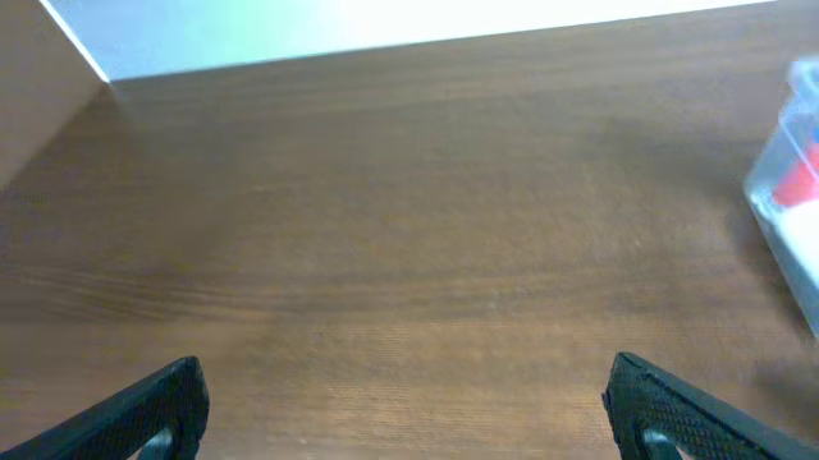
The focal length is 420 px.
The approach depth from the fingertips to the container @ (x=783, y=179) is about twenty centimetres.
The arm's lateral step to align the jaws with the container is twenty-six centimetres to the right.
